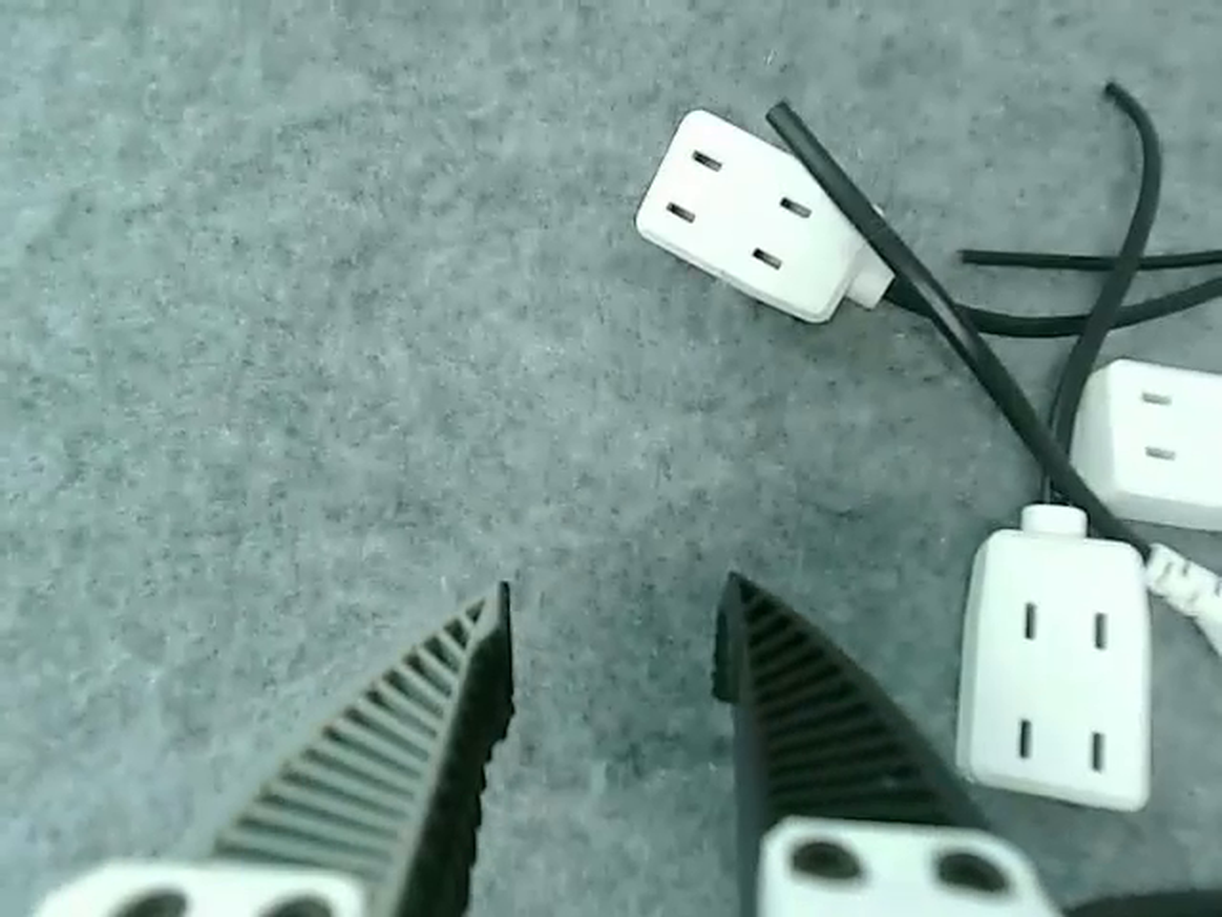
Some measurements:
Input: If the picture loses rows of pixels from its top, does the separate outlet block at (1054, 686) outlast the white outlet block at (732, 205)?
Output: Yes.
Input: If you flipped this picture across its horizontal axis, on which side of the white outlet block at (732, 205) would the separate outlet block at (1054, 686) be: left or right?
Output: Right.
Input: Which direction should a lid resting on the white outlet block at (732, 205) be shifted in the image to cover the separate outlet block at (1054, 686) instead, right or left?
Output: Right.
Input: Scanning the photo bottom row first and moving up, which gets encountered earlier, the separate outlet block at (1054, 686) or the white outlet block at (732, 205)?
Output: The separate outlet block.
